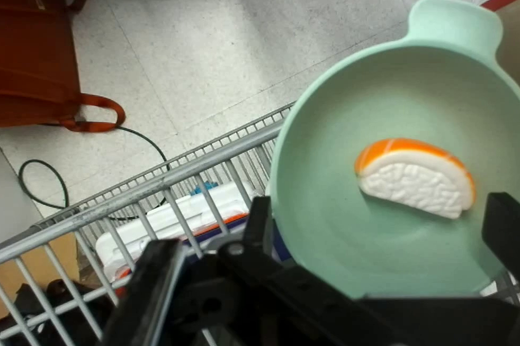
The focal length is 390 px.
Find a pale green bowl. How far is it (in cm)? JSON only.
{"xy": [336, 84], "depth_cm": 16.9}
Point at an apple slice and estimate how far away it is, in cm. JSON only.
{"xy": [415, 182], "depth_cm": 18.8}
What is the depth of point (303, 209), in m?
0.19
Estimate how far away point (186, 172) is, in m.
0.22
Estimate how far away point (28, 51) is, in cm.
74.8
